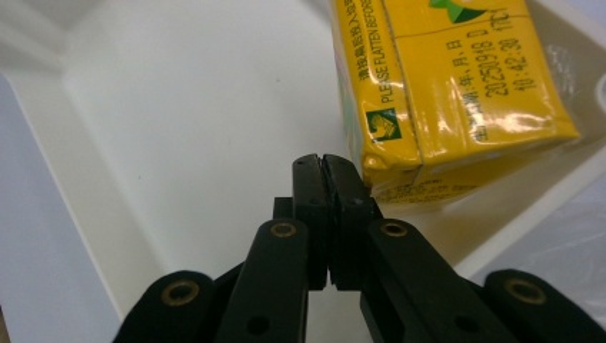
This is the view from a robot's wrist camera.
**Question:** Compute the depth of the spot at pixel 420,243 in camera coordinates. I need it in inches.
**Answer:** 2.7 in.

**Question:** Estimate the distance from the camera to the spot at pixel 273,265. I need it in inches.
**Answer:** 2.4 in.

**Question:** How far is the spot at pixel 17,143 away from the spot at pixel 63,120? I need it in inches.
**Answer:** 2.3 in.

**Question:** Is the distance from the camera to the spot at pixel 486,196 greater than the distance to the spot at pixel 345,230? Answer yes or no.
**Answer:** Yes.

